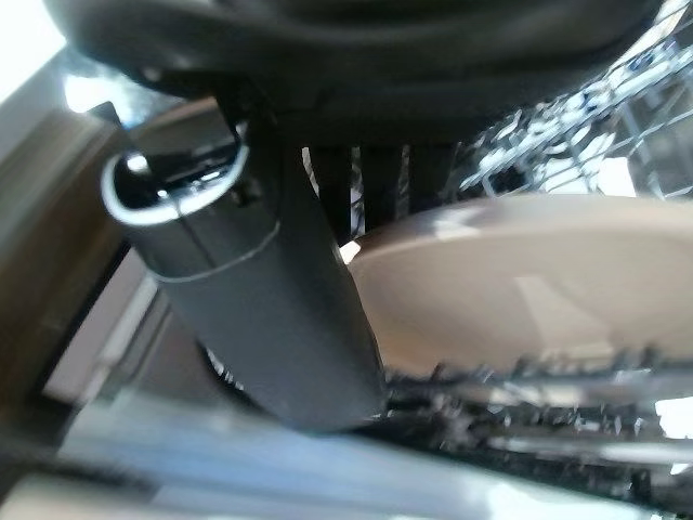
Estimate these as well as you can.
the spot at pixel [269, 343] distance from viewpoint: 7.7 cm
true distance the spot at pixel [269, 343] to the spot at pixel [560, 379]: 14.0 cm
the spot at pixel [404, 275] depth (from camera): 12.7 cm
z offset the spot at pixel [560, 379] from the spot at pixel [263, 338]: 7.3 cm
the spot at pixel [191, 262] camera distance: 6.2 cm
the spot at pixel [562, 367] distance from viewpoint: 15.0 cm
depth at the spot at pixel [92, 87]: 10.6 cm
